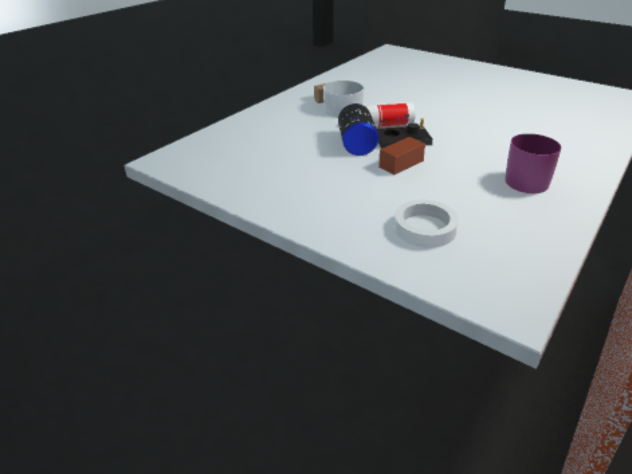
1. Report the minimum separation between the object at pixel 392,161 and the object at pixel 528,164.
15.8 cm
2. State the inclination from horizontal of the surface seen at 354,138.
90 degrees
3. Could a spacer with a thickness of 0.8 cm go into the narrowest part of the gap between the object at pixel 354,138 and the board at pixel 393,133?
Yes
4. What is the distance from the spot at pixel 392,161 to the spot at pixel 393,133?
17.0 cm
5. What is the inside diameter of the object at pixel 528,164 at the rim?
8.4 cm
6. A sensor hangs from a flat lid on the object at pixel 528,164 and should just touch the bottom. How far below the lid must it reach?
7.8 cm
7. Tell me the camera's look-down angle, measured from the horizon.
37 degrees
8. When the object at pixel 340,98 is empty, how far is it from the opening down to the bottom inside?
5.8 cm
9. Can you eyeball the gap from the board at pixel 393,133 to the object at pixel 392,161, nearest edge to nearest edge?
3.0 cm
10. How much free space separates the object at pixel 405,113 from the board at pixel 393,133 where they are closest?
2.3 cm
